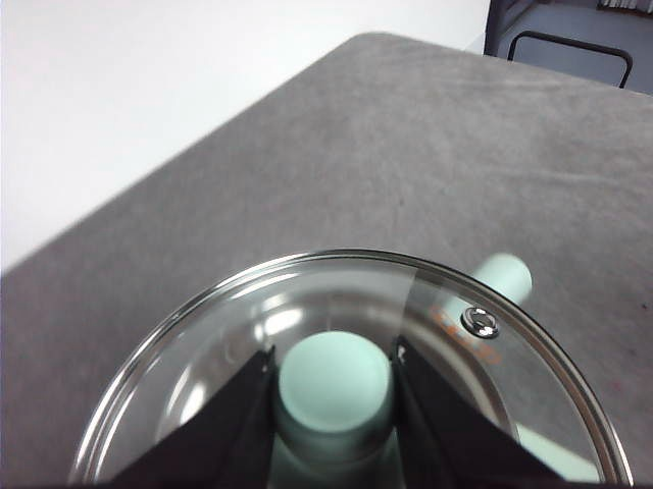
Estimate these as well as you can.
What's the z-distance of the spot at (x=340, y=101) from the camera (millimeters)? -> 662 millimeters.
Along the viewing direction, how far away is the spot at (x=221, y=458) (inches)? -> 3.0 inches.
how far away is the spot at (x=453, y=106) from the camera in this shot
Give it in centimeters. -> 63.8 centimeters.
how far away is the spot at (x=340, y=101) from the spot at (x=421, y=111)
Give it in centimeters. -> 11.7 centimeters.
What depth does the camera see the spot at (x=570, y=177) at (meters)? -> 0.524 meters.
